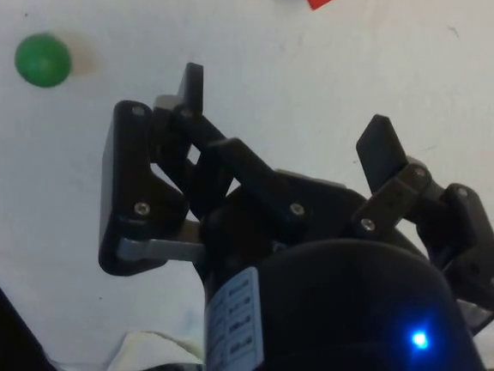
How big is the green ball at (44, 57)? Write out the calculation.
Actual size ≈ 4.2 cm
Edges: (28, 81), (58, 39)
Apparent size = √((58 - 28)² + (81 - 39)²) = 52 px
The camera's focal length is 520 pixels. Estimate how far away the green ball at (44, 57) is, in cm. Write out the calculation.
Distance from the camera = focal length · actual size / apparent size = 520 · 4.2 / 52 = 42.0 cm
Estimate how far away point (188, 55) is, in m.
0.46
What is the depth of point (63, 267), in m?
0.66
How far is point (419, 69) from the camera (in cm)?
47.6
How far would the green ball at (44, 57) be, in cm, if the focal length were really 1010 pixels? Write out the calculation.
Distance from the camera = focal length · actual size / apparent size = 1010 · 4.2 / 52 = 81.6 cm
